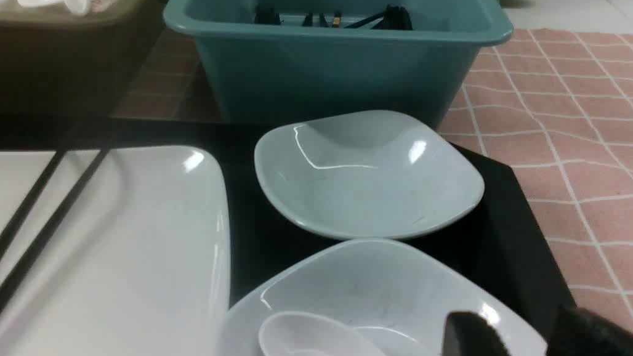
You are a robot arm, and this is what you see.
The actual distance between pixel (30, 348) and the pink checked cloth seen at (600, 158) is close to 401 mm.
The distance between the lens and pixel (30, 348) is 257 mm.
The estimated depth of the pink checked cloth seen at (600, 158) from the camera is 429 mm.
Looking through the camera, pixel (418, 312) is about 278 mm away.
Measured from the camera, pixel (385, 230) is 333 mm away.
